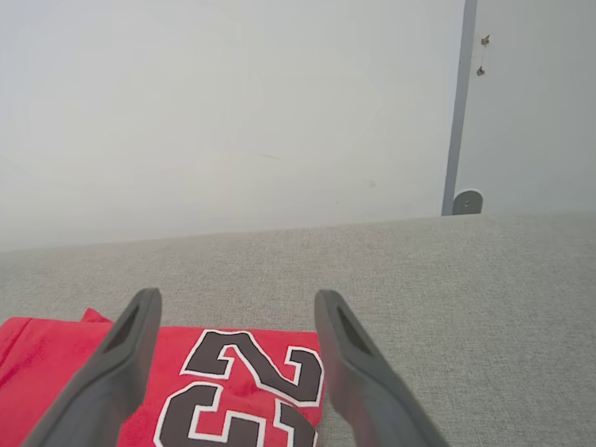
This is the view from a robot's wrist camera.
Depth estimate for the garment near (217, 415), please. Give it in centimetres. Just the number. 19.4
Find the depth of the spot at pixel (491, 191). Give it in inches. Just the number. 26.8
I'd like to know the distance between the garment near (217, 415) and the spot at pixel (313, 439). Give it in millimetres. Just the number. 51
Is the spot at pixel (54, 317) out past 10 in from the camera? Yes.
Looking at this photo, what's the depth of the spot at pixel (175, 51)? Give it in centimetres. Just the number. 52.2
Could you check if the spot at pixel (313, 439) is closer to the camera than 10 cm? No.
